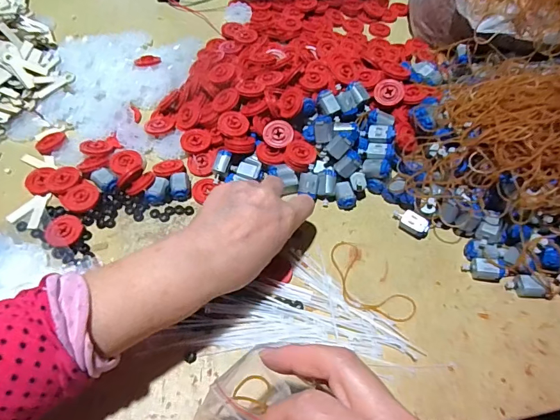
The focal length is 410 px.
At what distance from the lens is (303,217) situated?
1.146 feet

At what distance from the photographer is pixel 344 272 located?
384mm

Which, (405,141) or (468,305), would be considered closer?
(468,305)

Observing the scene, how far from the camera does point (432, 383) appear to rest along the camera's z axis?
1.079 ft

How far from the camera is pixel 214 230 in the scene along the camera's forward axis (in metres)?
0.302

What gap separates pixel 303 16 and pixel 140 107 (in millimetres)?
279

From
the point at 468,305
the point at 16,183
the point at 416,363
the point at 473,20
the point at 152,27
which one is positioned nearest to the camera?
the point at 416,363

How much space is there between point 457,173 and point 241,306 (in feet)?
0.809

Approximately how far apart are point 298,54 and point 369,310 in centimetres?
32.4

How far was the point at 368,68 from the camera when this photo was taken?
47.0 centimetres

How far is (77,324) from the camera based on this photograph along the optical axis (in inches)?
9.40

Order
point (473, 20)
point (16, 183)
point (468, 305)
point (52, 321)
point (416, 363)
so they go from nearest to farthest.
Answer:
1. point (52, 321)
2. point (416, 363)
3. point (468, 305)
4. point (16, 183)
5. point (473, 20)

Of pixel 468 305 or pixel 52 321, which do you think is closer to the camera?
pixel 52 321

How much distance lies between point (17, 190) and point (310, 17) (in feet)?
1.468

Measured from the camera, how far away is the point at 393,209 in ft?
1.402

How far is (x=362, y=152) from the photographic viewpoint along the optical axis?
44.0 cm

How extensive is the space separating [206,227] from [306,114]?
208mm

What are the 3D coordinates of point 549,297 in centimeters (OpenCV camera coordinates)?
(24.7, 8.0, 37.4)

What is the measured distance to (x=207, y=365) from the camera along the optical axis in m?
0.330

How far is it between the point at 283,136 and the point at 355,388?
0.286m

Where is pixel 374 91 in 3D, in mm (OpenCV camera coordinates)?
(107, -134, 461)

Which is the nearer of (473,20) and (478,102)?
(478,102)

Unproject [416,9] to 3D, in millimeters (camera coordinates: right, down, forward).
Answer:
(197, -291, 591)
